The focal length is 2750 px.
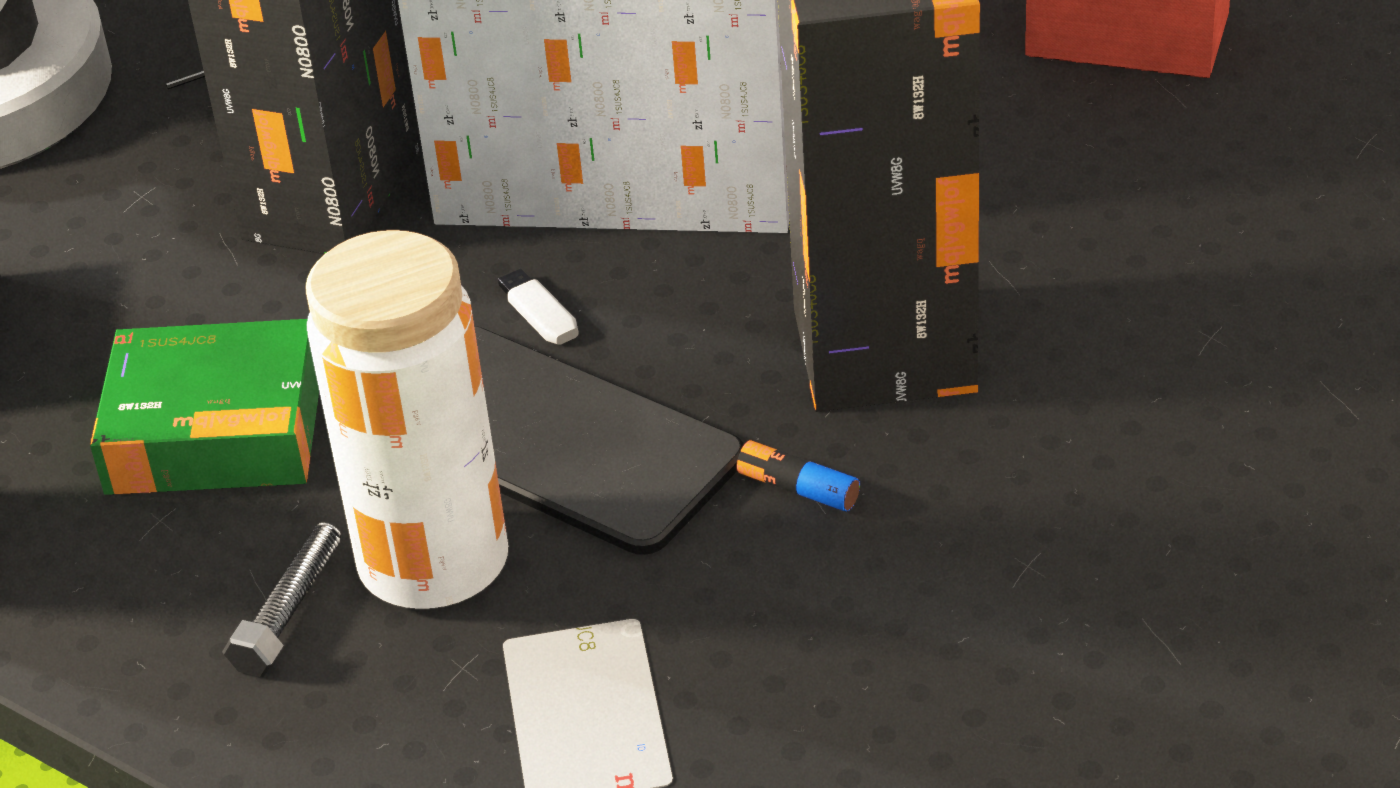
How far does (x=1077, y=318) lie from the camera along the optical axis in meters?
1.19

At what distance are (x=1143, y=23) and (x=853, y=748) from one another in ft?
1.47

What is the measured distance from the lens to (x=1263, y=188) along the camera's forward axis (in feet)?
4.11

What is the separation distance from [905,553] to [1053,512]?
6.3 cm

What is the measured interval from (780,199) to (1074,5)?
0.617 ft

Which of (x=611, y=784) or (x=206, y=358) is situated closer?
(x=611, y=784)

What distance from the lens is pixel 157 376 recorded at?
1.16 meters

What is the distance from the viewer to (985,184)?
4.157 ft

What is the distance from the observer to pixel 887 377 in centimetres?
114.9

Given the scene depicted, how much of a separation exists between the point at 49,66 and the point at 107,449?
0.28 m

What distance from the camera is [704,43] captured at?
46.61 inches

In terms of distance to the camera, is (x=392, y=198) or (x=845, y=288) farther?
(x=392, y=198)

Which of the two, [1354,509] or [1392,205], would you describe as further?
[1392,205]

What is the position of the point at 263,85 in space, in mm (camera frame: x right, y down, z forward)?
(-191, -135, 1202)

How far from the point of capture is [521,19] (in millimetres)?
1187

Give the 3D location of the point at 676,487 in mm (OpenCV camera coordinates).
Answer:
(-10, 38, 1118)

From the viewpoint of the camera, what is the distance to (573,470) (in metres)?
1.13

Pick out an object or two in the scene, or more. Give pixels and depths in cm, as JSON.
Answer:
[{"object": "battery", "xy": [798, 475], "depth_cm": 111.2}, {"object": "box", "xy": [883, 195], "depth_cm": 108.5}]
